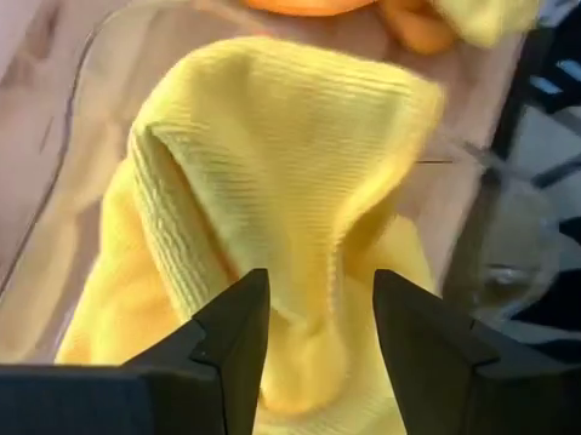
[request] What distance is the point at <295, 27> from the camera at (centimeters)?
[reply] Approx. 22.7 cm.
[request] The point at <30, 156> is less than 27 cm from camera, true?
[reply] Yes.
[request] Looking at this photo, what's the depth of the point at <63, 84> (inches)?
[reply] Approx. 7.5 in.
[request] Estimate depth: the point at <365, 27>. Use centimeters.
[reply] Approx. 24.0 cm.
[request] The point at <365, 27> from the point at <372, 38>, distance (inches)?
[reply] Approx. 0.3 in.
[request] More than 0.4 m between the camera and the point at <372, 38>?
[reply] No.
